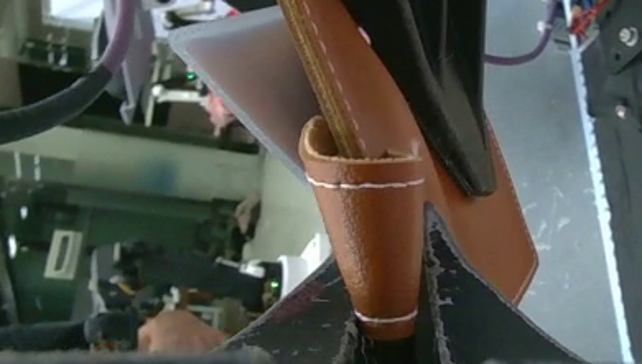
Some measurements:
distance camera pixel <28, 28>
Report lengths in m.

~4.634m

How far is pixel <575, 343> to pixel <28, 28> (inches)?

~185.0in

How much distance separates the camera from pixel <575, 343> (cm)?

~51.4cm

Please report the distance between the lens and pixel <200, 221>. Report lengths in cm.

~518.3cm

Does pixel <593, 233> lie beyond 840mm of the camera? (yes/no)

no

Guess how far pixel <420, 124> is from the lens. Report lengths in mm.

~191mm

